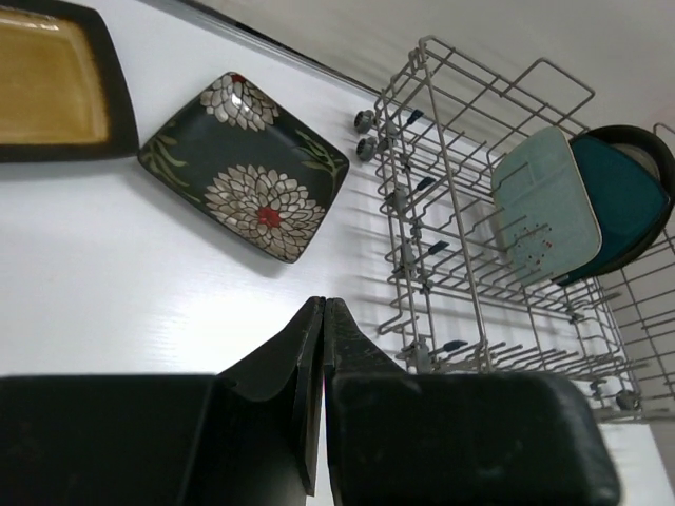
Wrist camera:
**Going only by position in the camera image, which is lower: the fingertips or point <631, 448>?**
Point <631, 448>

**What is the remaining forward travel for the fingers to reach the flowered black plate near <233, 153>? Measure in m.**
0.306 m

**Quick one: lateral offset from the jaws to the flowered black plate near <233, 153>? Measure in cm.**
Left 11.4 cm

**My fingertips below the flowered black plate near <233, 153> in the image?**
Yes

